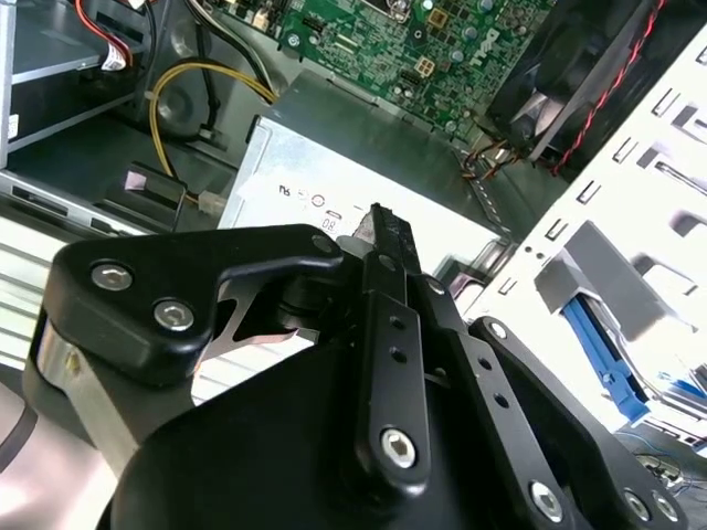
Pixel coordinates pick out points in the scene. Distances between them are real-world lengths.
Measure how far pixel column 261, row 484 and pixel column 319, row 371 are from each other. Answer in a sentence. That's roughly 2.6 centimeters.
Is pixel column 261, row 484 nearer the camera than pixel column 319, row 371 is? Yes
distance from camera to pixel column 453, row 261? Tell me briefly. Maybe 23.3 centimeters.
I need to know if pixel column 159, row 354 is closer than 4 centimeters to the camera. No
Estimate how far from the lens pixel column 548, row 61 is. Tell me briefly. Maybe 22.7 centimeters.
